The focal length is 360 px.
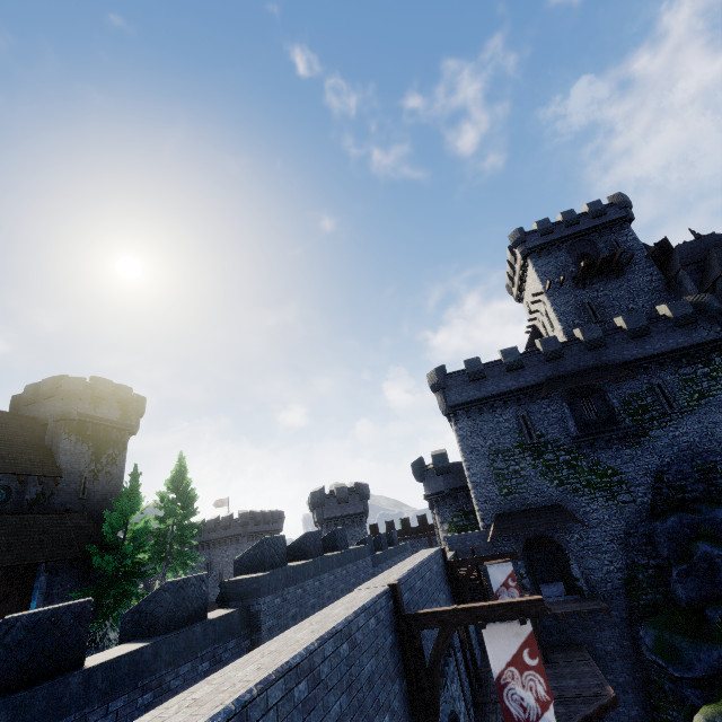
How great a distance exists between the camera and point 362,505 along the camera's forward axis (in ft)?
139

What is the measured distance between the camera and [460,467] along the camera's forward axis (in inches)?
1268

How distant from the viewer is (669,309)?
26.5 m

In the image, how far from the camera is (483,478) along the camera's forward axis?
27.3 metres

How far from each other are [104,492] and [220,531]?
25359 millimetres

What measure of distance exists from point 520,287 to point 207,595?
44497 millimetres

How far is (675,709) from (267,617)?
2395cm

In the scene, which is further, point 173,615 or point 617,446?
point 617,446

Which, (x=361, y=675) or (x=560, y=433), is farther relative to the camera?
(x=560, y=433)

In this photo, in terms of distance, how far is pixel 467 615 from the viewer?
8117 millimetres

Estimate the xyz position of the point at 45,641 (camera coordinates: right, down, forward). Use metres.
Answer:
(-4.97, 4.42, 5.69)

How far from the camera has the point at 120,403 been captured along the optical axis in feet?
113

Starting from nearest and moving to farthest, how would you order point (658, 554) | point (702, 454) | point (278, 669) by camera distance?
point (278, 669) → point (658, 554) → point (702, 454)

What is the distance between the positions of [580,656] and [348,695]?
2277 centimetres

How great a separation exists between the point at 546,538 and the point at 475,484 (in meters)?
5.69

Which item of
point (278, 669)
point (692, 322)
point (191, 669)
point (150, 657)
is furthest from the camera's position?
point (692, 322)

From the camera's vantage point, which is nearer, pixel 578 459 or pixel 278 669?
pixel 278 669

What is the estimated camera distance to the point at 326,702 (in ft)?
16.3

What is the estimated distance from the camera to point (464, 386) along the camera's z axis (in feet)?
98.0

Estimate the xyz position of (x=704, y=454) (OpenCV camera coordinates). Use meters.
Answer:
(22.47, 6.09, 23.61)

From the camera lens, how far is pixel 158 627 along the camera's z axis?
7.64 meters

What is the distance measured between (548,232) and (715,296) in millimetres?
15189

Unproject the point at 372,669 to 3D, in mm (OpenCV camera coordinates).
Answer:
(217, 5662, 6625)
